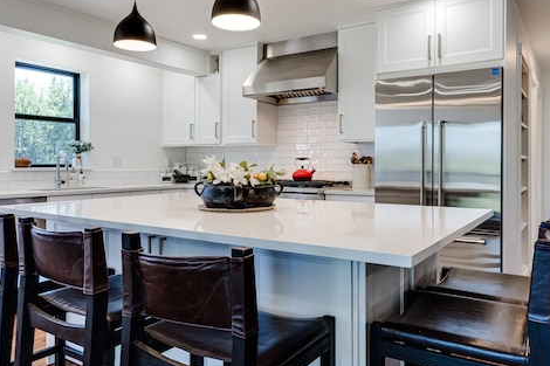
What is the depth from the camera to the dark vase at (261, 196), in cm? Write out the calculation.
Edge pixels: (243, 191), (283, 187)
Real size across the view ≈ 20.0 cm
Apparent size = √((283 - 243)² + (191 - 187)²) = 40 px
Focal length ≈ 440 px
Distance from the camera = focal length · real size / apparent size = 440 · 20.0 / 40 = 220.0 cm
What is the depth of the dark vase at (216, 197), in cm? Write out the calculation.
Edge pixels: (194, 192), (244, 194)
Real size across the view ≈ 23.5 cm
Apparent size = √((244 - 194)² + (194 - 192)²) = 50 px
Distance from the camera = focal length · real size / apparent size = 440 · 23.5 / 50 = 206.8 cm
